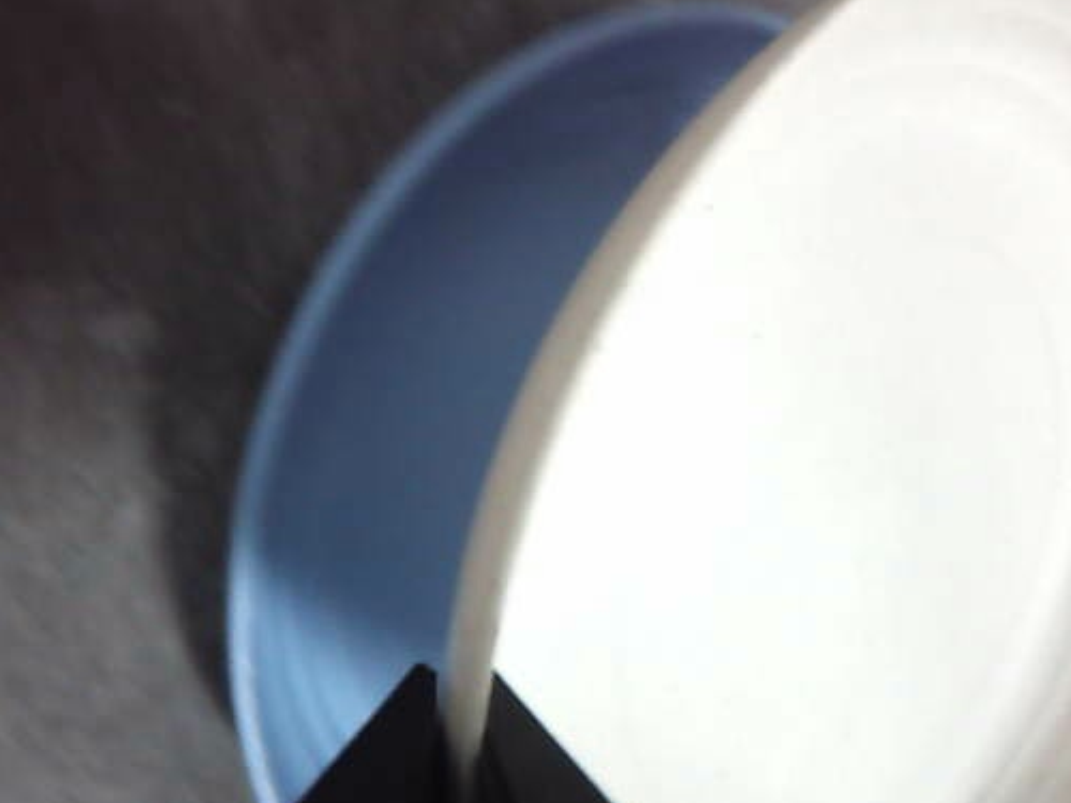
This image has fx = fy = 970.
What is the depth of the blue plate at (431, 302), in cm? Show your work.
Physical size ≈ 15.8 cm
Opposite edges: (239, 730), (621, 12)
Size in pixels = √((621 − 239)² + (730 − 12)²) = 813 px
Distance = focal length × physical size ÷ size in pixels = 970 × 15.8 ÷ 813 = 18.9 cm
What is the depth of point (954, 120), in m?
0.140
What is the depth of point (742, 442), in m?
0.145
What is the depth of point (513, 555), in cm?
9.3
